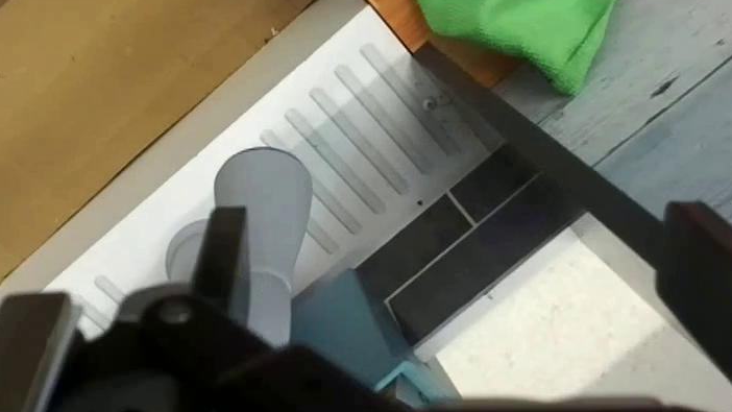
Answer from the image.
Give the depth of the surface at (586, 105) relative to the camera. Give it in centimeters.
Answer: ~36.1 centimeters
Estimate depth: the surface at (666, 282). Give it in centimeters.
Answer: ~16.4 centimeters
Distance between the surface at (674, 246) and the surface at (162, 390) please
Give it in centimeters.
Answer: ~10.6 centimeters
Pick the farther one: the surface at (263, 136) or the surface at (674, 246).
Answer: The surface at (263, 136)
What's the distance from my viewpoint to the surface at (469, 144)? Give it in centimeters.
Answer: ~43.8 centimeters
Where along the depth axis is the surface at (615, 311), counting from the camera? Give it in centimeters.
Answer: ~33.6 centimeters
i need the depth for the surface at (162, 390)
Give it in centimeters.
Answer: ~11.5 centimeters
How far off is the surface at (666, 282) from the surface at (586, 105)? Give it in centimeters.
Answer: ~21.1 centimeters
